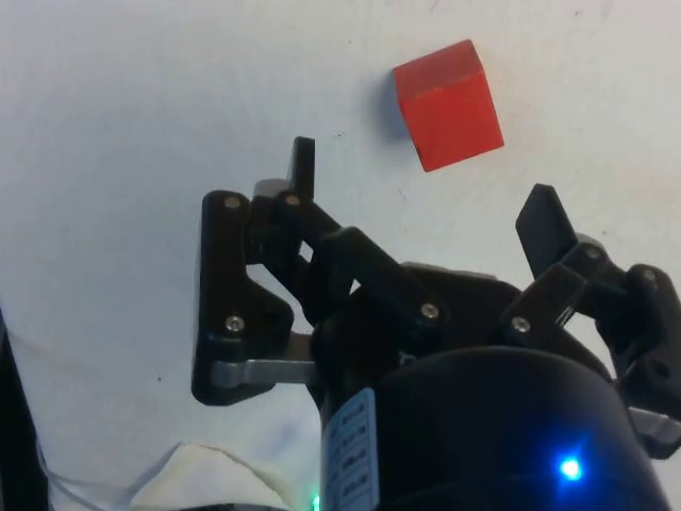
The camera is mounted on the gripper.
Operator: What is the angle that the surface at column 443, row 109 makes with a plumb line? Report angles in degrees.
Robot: 89
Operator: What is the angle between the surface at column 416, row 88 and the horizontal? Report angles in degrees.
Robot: 87
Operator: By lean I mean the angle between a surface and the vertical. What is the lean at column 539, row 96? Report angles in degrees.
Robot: 90
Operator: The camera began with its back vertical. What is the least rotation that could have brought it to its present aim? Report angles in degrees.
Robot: 53
